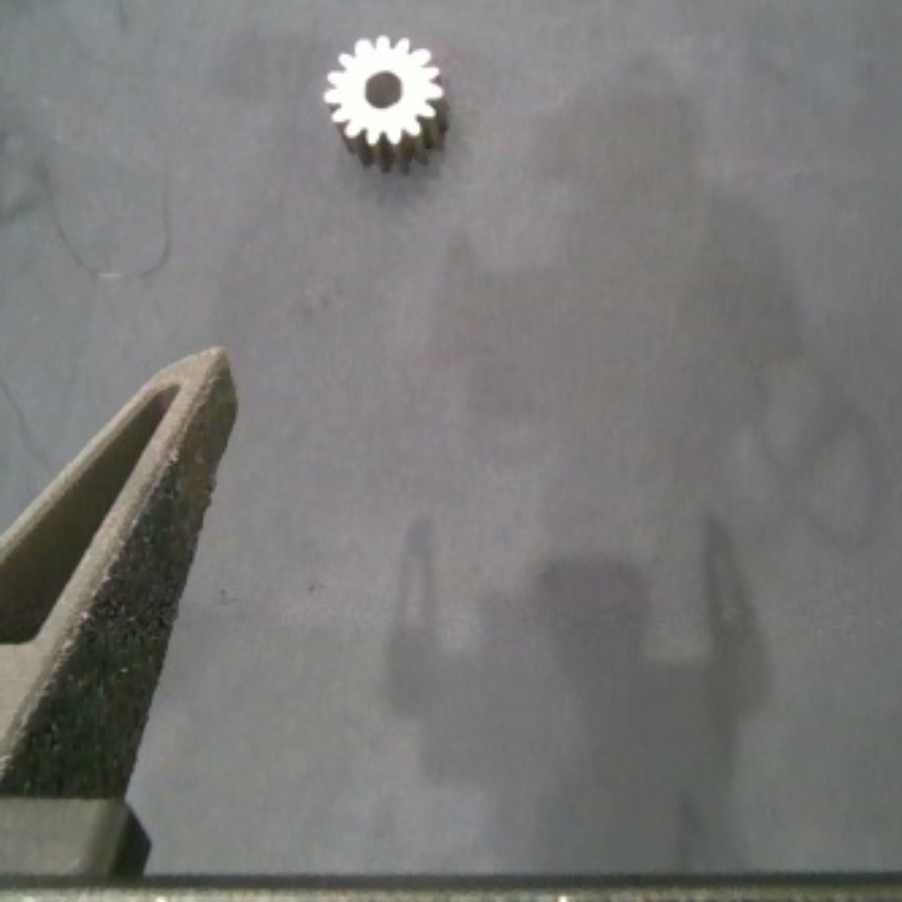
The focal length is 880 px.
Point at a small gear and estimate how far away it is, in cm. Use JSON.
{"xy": [385, 85], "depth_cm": 32.5}
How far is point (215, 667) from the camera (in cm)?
31.9
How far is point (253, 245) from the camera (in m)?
0.340
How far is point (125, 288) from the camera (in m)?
0.341
